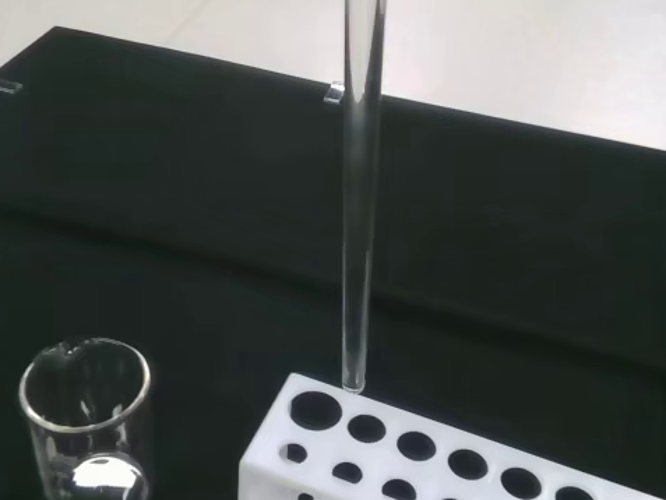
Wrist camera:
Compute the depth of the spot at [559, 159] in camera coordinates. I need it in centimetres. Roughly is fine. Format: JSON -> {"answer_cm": 86}
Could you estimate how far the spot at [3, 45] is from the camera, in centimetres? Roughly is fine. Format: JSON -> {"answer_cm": 169}
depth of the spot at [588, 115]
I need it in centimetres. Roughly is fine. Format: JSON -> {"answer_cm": 144}
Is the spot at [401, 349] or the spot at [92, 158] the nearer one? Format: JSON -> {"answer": "spot at [401, 349]"}
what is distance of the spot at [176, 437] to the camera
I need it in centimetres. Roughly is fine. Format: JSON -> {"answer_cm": 55}
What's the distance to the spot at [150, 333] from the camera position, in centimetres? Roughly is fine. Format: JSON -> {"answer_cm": 63}
